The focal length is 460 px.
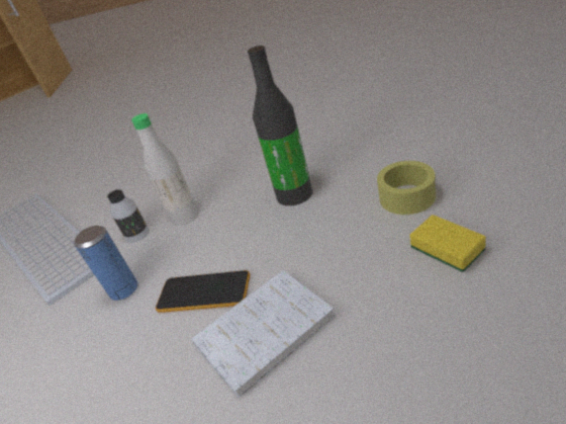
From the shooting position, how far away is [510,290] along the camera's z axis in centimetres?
63.0

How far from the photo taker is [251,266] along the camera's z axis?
2.590 ft

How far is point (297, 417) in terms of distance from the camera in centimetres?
55.8

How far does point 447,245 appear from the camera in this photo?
2.240 feet

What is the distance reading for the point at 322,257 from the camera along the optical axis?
0.767 m

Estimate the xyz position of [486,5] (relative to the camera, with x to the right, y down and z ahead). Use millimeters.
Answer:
(695, -708, 1548)

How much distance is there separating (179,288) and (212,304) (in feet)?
0.266

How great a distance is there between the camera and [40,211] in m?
1.087

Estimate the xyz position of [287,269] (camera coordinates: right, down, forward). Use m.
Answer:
(0.007, 0.096, 0.764)

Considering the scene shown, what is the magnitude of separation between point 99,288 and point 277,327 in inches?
14.83

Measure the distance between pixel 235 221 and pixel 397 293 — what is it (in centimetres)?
36.4

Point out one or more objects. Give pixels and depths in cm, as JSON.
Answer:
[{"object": "bottle", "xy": [278, 134], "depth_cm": 80.4}, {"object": "sponge", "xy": [447, 242], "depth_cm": 68.7}]

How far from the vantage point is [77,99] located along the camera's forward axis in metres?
1.740

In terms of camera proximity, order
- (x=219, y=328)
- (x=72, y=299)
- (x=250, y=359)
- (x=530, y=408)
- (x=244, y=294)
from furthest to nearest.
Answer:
1. (x=72, y=299)
2. (x=244, y=294)
3. (x=219, y=328)
4. (x=250, y=359)
5. (x=530, y=408)

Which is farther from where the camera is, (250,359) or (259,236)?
(259,236)

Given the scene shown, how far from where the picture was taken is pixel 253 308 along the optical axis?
689 millimetres

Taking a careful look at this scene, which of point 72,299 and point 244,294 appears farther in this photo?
point 72,299

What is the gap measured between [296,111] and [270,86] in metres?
0.464
